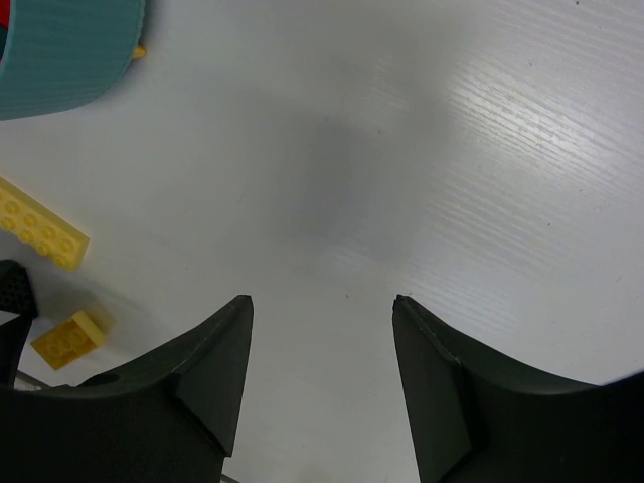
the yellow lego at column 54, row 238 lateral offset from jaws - Left 7.9 inches.
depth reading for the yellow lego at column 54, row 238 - 11.4 inches.
